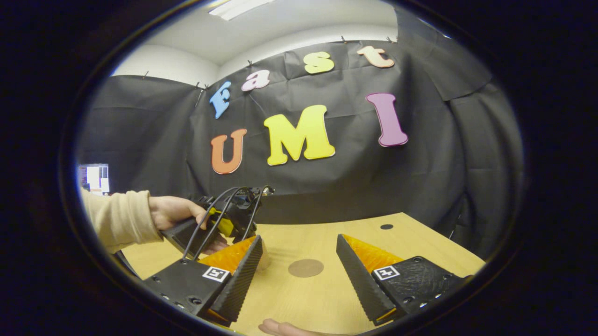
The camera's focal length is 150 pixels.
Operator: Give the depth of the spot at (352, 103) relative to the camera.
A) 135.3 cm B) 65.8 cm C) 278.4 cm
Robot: B) 65.8 cm
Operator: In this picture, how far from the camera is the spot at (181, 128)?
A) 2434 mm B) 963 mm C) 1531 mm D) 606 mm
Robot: B) 963 mm
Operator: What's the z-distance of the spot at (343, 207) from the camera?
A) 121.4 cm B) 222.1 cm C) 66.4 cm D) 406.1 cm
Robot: C) 66.4 cm
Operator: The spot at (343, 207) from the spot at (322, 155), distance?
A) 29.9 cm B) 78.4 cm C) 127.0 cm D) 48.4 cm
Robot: A) 29.9 cm
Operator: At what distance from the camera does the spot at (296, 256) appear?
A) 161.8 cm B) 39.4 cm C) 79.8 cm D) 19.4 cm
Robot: B) 39.4 cm
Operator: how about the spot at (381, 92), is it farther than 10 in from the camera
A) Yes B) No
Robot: A) Yes
